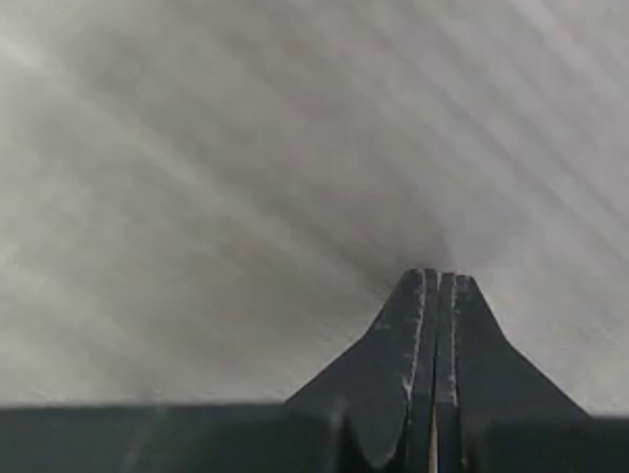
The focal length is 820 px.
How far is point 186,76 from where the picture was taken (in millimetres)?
129

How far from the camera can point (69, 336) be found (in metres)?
0.139

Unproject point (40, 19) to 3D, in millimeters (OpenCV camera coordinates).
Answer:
(-38, -31, 121)

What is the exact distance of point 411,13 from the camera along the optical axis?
0.133 metres

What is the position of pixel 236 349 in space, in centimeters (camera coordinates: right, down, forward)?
(-1.3, 1.9, 14.7)

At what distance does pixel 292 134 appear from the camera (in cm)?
13.6

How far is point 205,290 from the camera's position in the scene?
5.59 inches

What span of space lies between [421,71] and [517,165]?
0.027 m

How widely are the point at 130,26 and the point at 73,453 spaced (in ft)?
0.320

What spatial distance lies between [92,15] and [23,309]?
4.7 cm

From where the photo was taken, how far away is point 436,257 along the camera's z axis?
0.151 meters

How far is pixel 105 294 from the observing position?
138 mm

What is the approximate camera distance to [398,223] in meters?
0.147

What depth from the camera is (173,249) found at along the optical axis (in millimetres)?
138

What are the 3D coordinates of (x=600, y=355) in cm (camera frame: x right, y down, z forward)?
(6.2, 2.6, 17.1)

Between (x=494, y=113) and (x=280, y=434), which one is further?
(x=494, y=113)

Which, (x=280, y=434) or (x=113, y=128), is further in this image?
(x=113, y=128)

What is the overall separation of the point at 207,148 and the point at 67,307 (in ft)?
0.108

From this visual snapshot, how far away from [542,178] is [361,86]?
0.135 ft

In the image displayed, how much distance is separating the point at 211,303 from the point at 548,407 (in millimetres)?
73

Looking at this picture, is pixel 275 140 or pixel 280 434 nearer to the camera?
pixel 280 434
